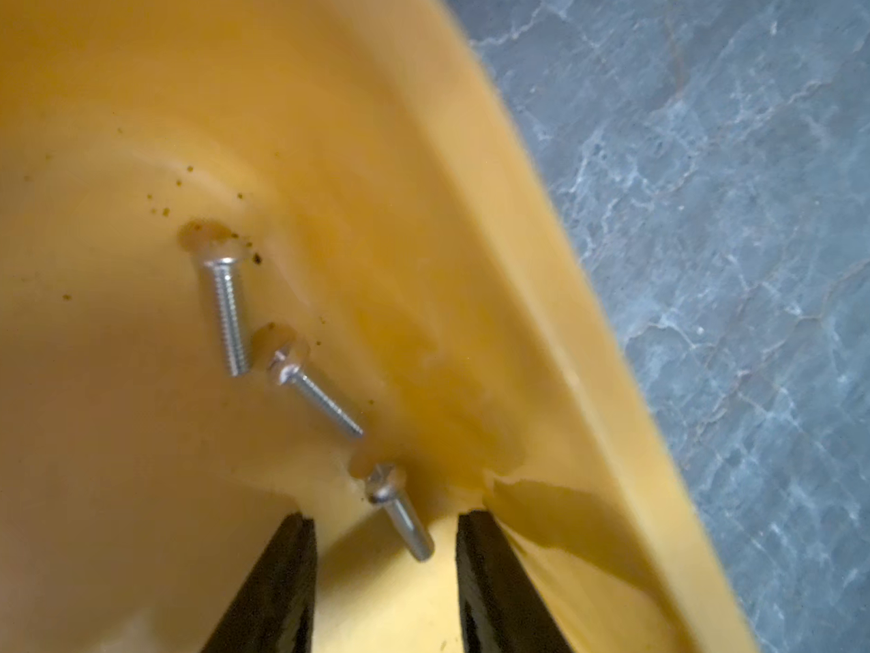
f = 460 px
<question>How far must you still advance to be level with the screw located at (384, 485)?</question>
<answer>0.3 inches.</answer>
